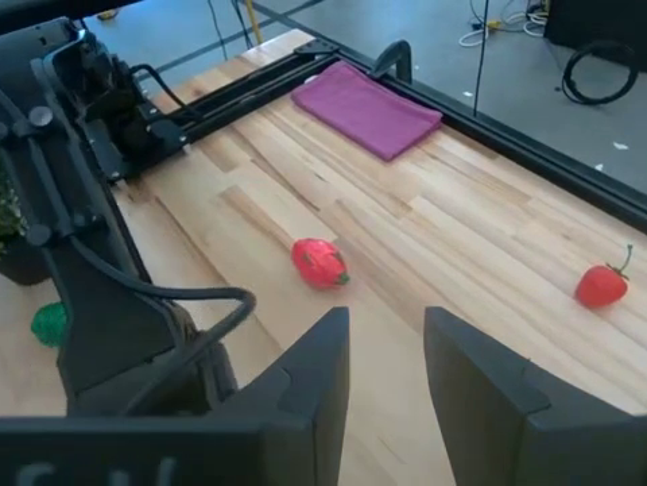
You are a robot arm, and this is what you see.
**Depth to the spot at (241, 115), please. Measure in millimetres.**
718 millimetres

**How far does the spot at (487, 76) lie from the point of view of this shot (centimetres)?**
219.8 centimetres

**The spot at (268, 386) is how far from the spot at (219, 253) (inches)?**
19.2 inches

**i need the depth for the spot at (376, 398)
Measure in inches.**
15.8 inches

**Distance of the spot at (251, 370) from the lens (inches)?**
17.2 inches

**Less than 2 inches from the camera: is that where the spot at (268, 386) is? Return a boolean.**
False

